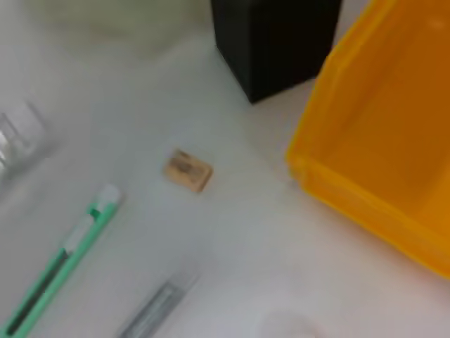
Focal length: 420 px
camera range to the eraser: 32.1 centimetres
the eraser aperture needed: 2.4 centimetres
